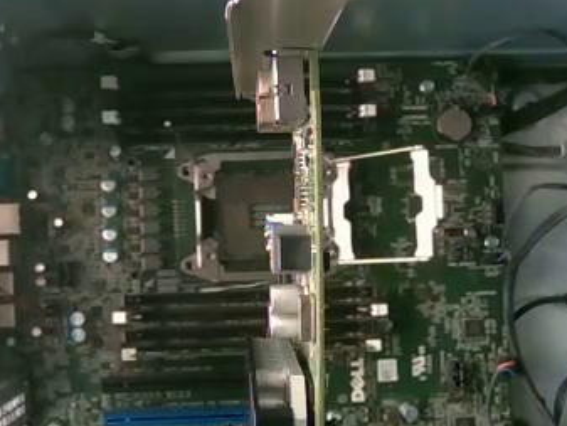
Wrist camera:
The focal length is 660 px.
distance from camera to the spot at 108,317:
38.3 cm
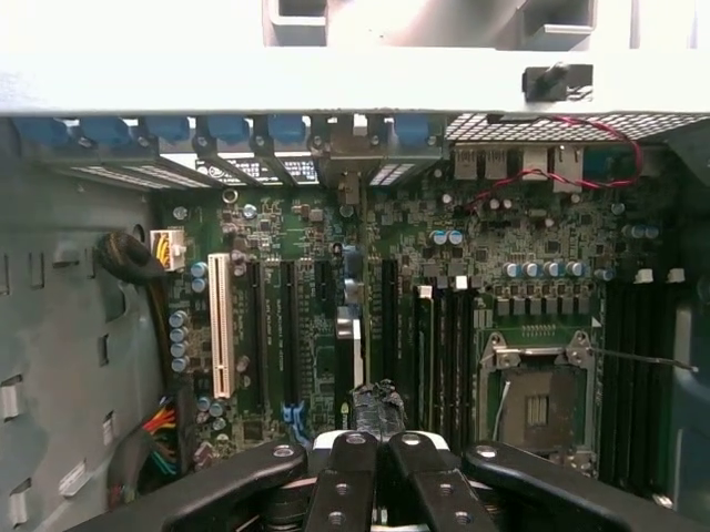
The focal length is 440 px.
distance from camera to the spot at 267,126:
15.1 cm
